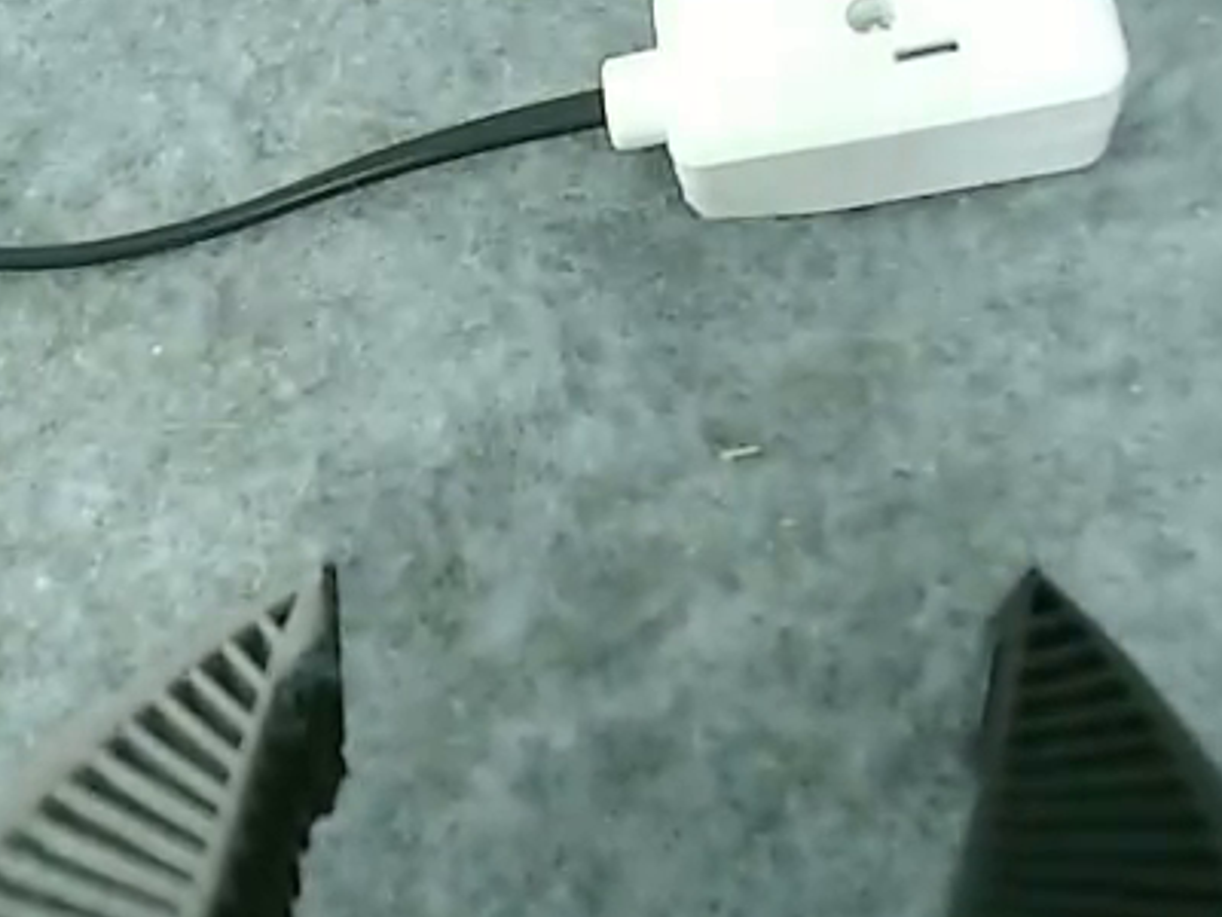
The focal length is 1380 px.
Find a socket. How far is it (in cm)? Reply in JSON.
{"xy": [881, 50], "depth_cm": 15.4}
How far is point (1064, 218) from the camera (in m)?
0.16
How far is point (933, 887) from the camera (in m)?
0.14
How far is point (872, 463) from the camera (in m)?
0.16
